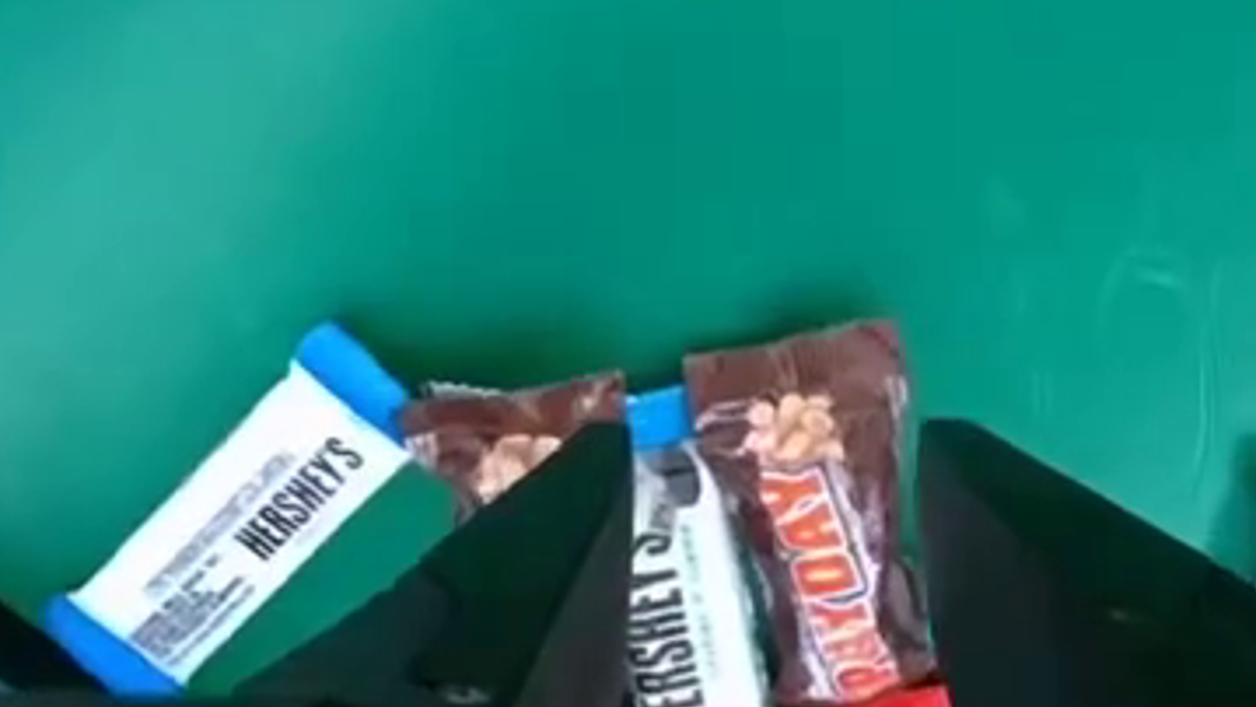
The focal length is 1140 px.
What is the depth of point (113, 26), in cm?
21.0
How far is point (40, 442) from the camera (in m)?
0.23
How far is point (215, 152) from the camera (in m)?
0.22
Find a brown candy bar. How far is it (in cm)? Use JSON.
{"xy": [802, 397], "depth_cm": 22.3}
